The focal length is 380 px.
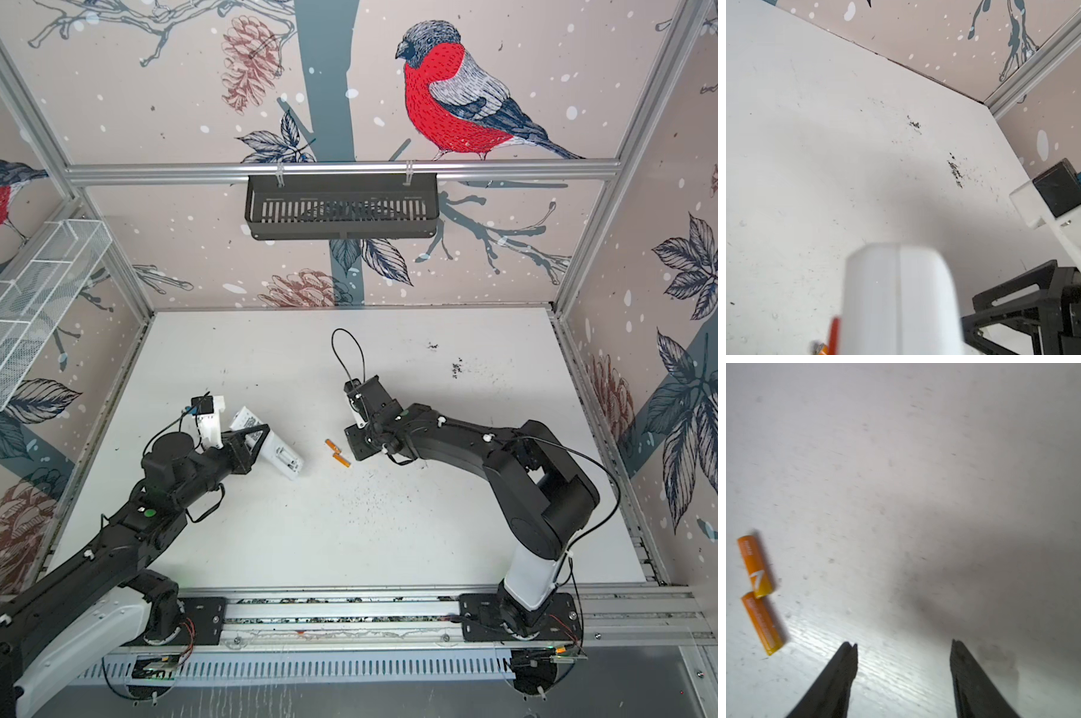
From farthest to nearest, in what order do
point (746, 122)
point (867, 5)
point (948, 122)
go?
point (948, 122)
point (867, 5)
point (746, 122)

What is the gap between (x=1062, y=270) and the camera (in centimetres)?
31.0

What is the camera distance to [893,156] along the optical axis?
1.609 ft

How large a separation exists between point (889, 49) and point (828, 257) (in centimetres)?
47.2

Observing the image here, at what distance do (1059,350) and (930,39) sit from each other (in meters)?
0.581

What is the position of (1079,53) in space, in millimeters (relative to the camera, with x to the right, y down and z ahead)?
(364, -239, 830)

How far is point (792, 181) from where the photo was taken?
343mm

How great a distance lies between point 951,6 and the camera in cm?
68.6

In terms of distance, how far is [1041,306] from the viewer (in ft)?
0.869

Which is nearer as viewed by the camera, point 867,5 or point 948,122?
point 867,5

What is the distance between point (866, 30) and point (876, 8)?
0.037 meters

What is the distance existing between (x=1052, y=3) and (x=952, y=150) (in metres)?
0.375

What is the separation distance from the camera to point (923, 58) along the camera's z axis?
2.456 feet

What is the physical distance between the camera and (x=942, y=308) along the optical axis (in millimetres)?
70

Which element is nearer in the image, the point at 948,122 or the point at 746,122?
the point at 746,122

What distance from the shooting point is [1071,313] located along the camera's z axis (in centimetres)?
25.2

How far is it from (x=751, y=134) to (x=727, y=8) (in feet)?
0.584

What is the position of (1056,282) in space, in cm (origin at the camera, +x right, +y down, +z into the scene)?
(11.3, 7.4, 28.8)

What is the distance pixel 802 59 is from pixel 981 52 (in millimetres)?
448

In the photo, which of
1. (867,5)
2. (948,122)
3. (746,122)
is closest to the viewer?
(746,122)

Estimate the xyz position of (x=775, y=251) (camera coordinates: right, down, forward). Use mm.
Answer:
(-100, 54, 288)

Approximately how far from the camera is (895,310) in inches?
2.67
